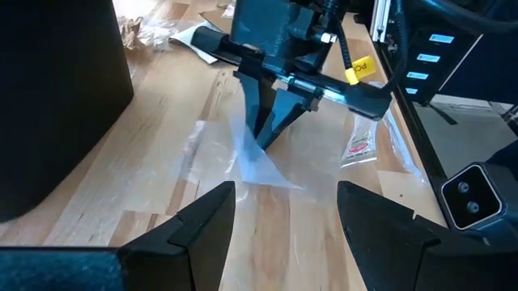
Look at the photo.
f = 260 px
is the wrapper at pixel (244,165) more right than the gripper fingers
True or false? false
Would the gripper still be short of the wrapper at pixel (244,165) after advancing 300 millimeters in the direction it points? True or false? false
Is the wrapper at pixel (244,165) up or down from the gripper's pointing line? down
